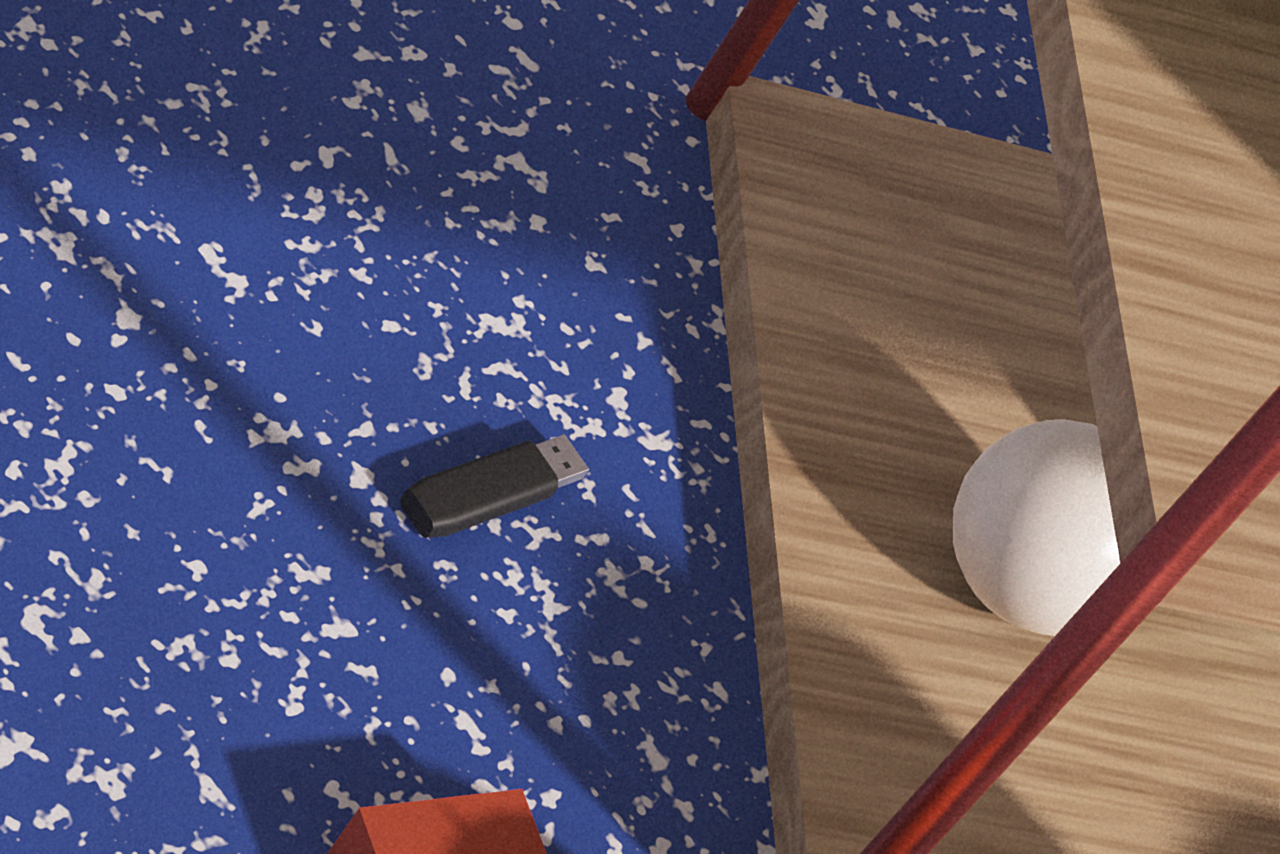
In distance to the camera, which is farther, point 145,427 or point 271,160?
point 271,160

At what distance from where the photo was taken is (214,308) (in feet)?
3.377

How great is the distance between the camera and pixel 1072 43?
0.939 m

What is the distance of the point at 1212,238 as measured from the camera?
3.011 feet

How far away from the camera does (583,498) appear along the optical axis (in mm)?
1044

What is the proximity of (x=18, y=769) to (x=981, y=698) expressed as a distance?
261mm

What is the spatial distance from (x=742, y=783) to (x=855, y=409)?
0.406 ft

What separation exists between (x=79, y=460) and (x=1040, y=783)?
0.260 metres

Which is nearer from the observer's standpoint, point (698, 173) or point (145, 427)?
point (145, 427)

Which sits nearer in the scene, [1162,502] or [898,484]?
[1162,502]

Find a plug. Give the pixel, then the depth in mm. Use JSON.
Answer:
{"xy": [491, 486], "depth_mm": 1021}

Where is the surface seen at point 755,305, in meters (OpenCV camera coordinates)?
(0.032, -0.033, 1.090)

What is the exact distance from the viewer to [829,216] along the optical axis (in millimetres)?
1123

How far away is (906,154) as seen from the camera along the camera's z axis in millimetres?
1152

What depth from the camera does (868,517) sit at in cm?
106.0

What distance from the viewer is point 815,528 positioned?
41.33 inches

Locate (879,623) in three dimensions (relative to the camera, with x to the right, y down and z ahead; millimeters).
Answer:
(62, 51, 1039)

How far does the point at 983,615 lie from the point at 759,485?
2.70 inches
